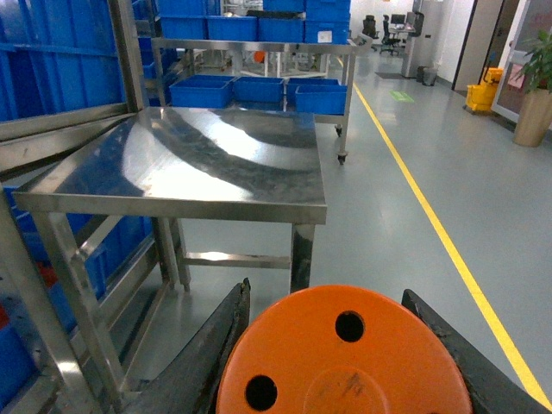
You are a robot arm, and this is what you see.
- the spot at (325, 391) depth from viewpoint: 62 mm.
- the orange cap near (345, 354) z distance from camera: 65 mm.
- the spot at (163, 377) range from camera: 65 mm.
